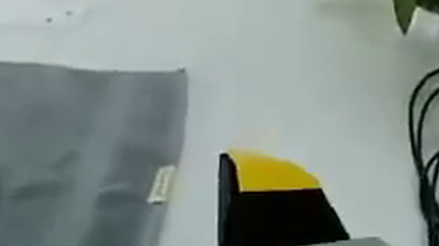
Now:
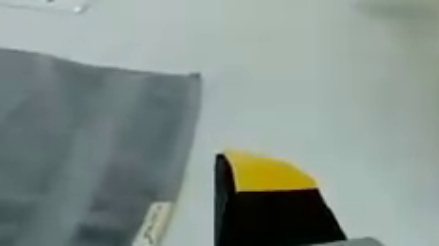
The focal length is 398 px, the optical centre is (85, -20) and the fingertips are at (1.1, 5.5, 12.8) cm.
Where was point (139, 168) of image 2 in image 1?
[144, 144]
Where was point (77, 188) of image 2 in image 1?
[95, 164]
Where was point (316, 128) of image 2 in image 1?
[285, 103]
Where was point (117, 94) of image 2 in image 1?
[119, 91]
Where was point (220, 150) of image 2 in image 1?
[222, 147]
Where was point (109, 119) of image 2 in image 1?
[115, 110]
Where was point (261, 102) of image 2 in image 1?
[238, 86]
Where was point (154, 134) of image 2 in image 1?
[153, 117]
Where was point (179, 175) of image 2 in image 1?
[178, 146]
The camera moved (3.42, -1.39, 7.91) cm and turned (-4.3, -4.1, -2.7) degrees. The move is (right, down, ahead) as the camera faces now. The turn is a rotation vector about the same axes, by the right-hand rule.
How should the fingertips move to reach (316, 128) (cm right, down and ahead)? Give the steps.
Match in image 1: (285, 103)
Lens distortion: too large to triangulate
Depth ≈ 27.1 cm
Right of the camera ≈ 19.0 cm
Down from the camera ≈ 12.2 cm
Offset = (right, down, depth) − fingertips = (19.0, 12.2, 27.1) − (1.1, 5.5, 12.8) = (17.9, 6.7, 14.3) cm
Between the fingers? no
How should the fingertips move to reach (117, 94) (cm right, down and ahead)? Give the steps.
Match in image 1: (119, 91)
Lens distortion: small
With the camera's turn undone = (119, 91) rotated by (4.3, 4.1, 2.7) degrees = (142, 62)
Parallax in y = 62 − 94 = -32 px
Pixels from centre = 62 − (-20) = 82 px
Depth = (focal length × move down − pixels from centre × move ahead) / parallax = (398 × (-1.39) − 82 × 7.91) / (-32) = (-553.22 − 648.62) / (-32) = -1201.84 / (-32) = 37.6 cm
Right of the camera ≈ 3.1 cm
Down from the camera ≈ 11.1 cm
Offset = (right, down, depth) − fingertips = (3.1, 11.1, 37.6) − (1.1, 5.5, 12.8) = (2.0, 5.6, 24.8) cm
Between the fingers? no
